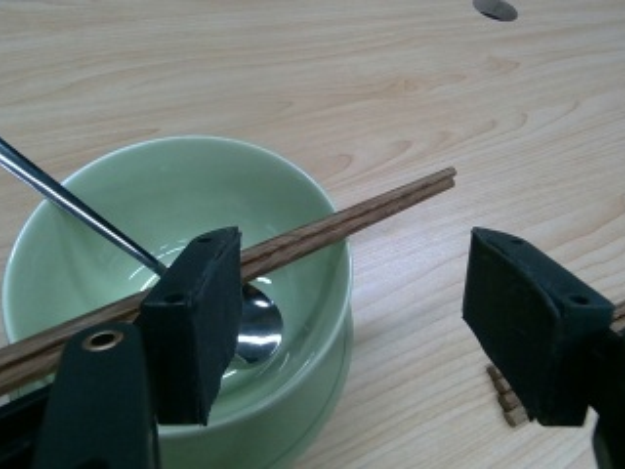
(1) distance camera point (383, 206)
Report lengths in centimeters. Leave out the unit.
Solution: 17.3
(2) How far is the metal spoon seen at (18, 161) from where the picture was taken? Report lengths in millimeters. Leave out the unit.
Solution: 151
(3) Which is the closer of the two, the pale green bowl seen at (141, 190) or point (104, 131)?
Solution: pale green bowl seen at (141, 190)
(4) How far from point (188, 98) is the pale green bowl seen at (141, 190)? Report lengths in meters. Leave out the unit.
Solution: 0.138
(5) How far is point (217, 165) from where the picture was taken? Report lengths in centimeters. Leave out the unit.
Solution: 19.4
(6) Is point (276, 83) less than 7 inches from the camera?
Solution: No
